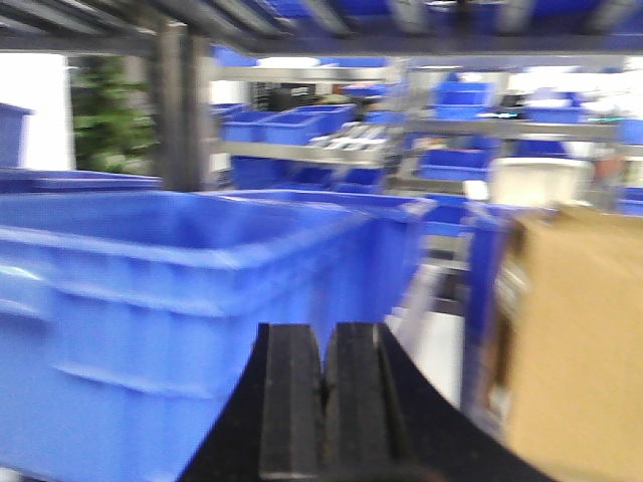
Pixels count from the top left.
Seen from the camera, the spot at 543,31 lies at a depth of 895 millimeters.
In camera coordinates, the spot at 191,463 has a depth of 72 millimeters.
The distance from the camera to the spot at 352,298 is 606 millimeters.
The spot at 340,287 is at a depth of 527 millimeters.
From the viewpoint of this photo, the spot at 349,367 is 100 millimeters away.
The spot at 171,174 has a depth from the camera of 1014 millimeters.
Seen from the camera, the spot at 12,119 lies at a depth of 1284 millimeters.
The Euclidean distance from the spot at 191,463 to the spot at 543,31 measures 997 millimeters.
